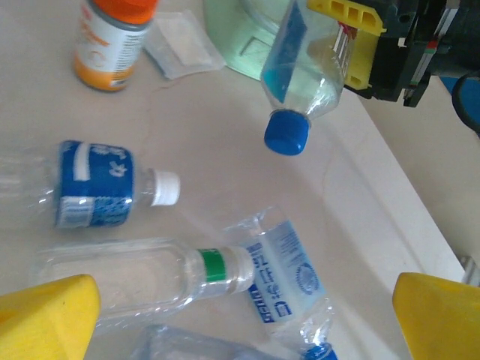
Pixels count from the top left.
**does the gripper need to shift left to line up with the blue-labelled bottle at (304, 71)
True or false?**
False

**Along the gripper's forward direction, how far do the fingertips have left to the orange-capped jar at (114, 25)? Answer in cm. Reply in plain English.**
The orange-capped jar at (114, 25) lies ahead of the gripper tips, along the gripper axis, by 18.9 centimetres.

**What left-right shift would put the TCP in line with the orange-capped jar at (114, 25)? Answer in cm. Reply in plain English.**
The lateral shift required before the jaws line up with the orange-capped jar at (114, 25) is 10.2 centimetres left.

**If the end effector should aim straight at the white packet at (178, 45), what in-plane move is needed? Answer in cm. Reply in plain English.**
To aim the arm at the white packet at (178, 45), jog it 8.4 centimetres left and 6.4 centimetres up.

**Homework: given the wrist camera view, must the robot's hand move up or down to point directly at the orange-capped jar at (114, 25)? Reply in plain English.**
Per the wrist feed, pointing the jaws at the orange-capped jar at (114, 25) needs a move up.

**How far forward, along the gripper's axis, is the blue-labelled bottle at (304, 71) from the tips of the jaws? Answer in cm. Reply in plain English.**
Measured along the approach axis, the fingertips are short of the blue-labelled bottle at (304, 71) by 15.0 centimetres.

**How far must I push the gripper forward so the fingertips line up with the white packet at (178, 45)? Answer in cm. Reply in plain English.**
The approach depth from the fingertips to the white packet at (178, 45) is about 34.6 centimetres.

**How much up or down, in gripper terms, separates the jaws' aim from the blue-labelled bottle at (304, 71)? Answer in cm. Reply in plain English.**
In the gripper frame, the vertical correction needed to align with the blue-labelled bottle at (304, 71) is 5.1 centimetres up.

